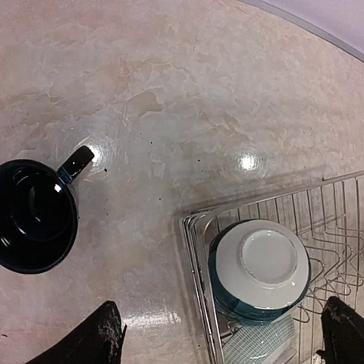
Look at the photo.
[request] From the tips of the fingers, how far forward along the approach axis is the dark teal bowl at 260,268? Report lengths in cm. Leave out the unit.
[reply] 11
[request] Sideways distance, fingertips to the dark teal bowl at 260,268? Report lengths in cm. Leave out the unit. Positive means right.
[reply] +4
